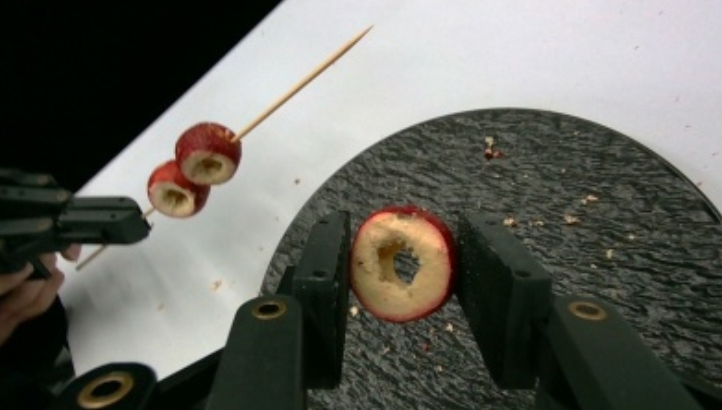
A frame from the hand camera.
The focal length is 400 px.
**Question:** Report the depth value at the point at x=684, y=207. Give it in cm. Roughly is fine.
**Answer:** 15

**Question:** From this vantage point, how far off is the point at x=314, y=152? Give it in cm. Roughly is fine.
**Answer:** 30

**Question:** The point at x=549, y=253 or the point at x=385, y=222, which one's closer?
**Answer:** point at x=385, y=222

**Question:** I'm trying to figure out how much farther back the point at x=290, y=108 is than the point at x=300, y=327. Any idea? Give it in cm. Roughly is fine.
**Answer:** 29

